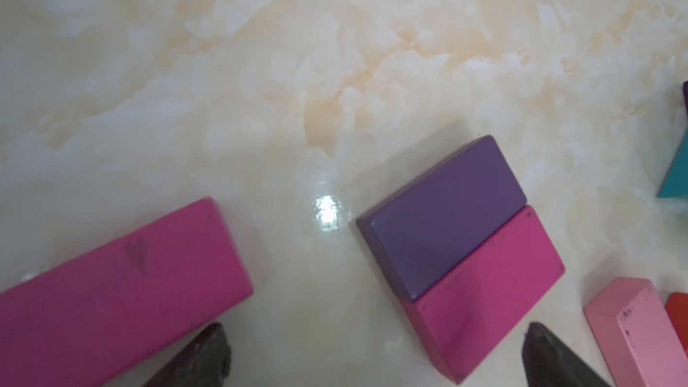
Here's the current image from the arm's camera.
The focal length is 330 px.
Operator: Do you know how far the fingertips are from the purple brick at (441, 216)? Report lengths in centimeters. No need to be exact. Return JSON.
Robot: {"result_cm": 4}
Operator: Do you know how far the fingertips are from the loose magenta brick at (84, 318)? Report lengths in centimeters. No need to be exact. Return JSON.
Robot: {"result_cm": 7}
